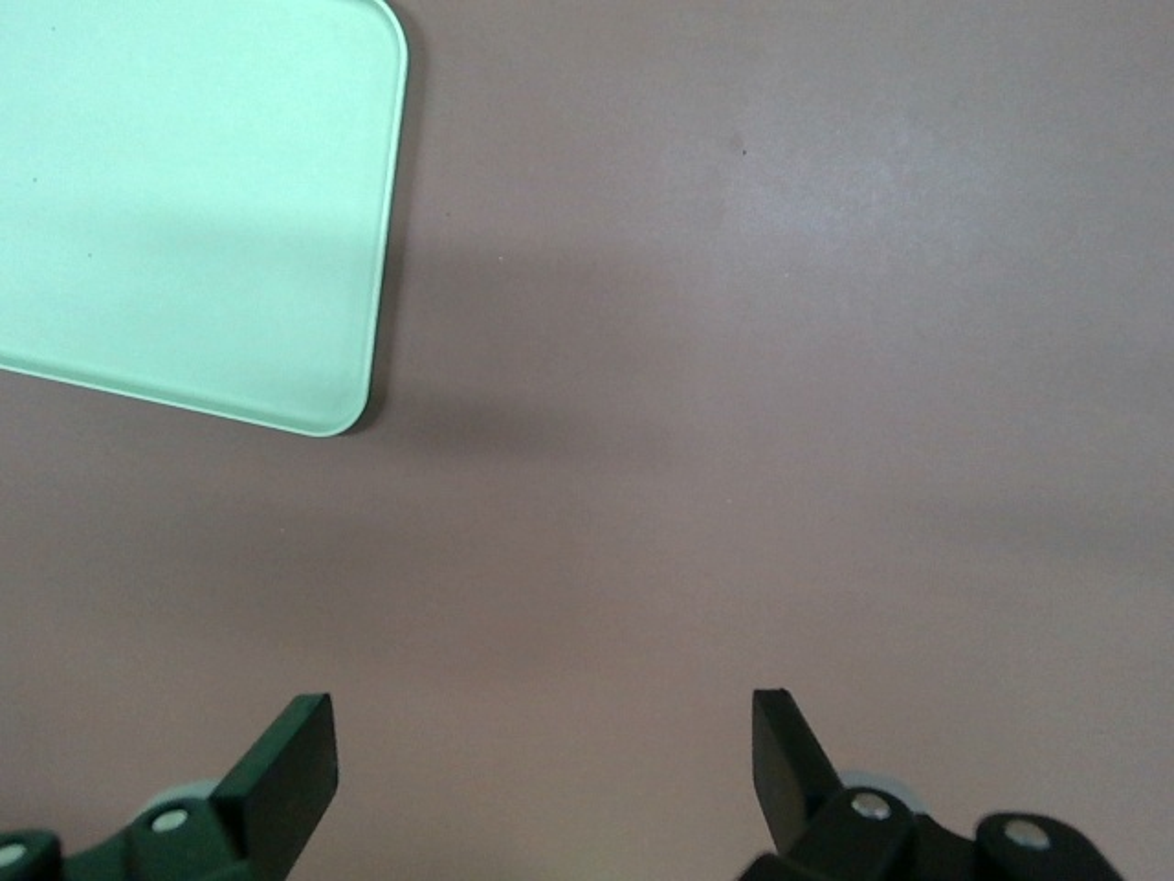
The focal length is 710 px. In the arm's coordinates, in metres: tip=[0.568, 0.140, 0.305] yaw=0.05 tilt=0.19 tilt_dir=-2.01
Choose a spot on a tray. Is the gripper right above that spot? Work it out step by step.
Tray: pixel (197, 147)
Going straight down, the gripper lands at: (612, 403)
Gap right in the picture: about -0.251 m
Gap up in the picture: about 0.159 m
Picture right, in the arm's axes = (cos(yaw), sin(yaw)) = (cos(0.05), sin(0.05)) = (0.999, 0.050)
Picture up, in the arm's axes = (-sin(yaw), cos(yaw)) = (-0.050, 0.999)
Move = gap right * picture right + gap up * picture up = -0.251 * (0.999, 0.050) + 0.159 * (-0.050, 0.999) = (-0.259, 0.146) m
Goal = tip + move = (0.568, 0.140) + (-0.259, 0.146) = (0.309, 0.286) m
Length of the move = sqrt((-0.259)^2 + 0.146^2) = 0.297 m
Lined up (within 0.02 m)? 0.297 >= 0.02, so no
